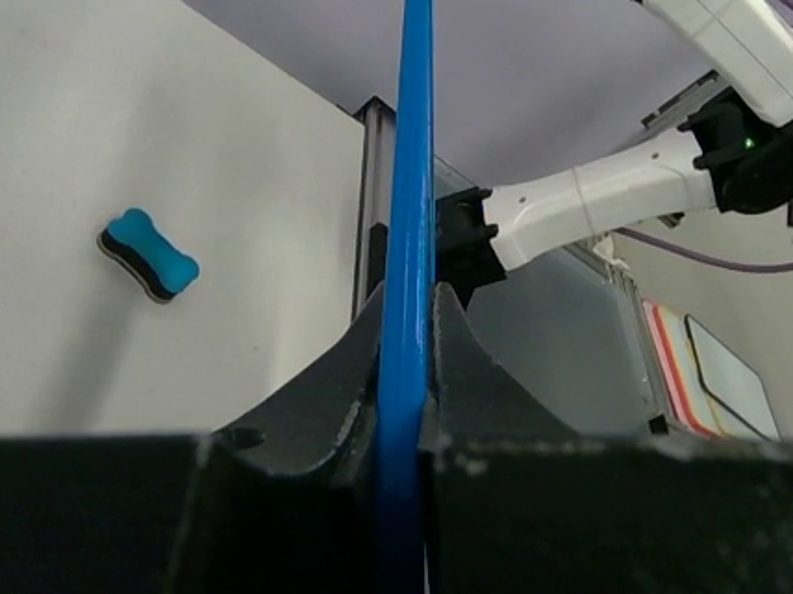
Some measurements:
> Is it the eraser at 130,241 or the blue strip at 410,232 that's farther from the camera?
eraser
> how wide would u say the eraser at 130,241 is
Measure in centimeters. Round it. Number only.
4
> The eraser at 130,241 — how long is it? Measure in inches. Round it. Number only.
3
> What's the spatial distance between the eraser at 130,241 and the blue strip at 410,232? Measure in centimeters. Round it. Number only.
48
